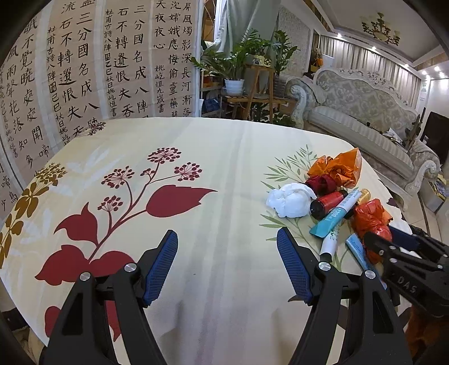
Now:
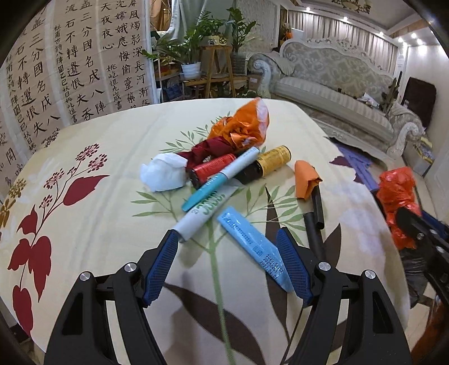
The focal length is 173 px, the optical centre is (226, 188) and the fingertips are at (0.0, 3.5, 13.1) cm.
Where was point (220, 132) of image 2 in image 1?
[324, 169]
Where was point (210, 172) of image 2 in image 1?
[330, 205]
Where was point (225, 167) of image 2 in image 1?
[340, 202]
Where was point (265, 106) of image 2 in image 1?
[360, 155]
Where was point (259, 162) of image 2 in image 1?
[358, 200]
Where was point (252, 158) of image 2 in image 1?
[358, 198]
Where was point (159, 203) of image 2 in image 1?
[289, 229]
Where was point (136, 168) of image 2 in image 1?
[248, 189]
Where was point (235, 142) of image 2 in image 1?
[342, 182]
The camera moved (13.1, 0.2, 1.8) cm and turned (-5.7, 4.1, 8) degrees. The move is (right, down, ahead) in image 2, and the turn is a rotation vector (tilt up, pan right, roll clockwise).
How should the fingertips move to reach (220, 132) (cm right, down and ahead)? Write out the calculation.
Match in image 1: (324, 169)
Lens distortion: too large to triangulate
Depth ≈ 21.3 cm
Right of the camera ≈ -0.9 cm
Down from the camera ≈ -7.3 cm
From the fingertips = (right, down, depth) - fingertips = (-0.9, -7.3, 21.3) - (0.0, 3.5, 13.1) = (-0.9, -10.8, 8.2) cm
Between the fingers? no
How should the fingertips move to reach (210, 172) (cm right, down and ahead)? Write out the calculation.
Match in image 1: (330, 205)
Lens distortion: too large to triangulate
Depth ≈ 17.1 cm
Right of the camera = (x - centre x) * depth / focal length = (210 - 226) * 17.1 / 173 = -1.6 cm
Down from the camera = (y - centre y) * depth / focal length = (172 - 188) * 17.1 / 173 = -1.6 cm
From the fingertips = (right, down, depth) - fingertips = (-1.6, -1.6, 17.1) - (0.0, 3.5, 13.1) = (-1.6, -5.1, 4.0) cm
Between the fingers? no
